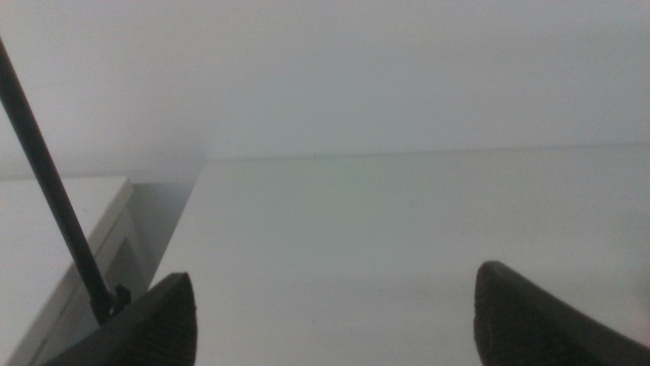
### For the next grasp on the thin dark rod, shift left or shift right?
left

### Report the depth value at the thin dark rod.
about 40.5 cm

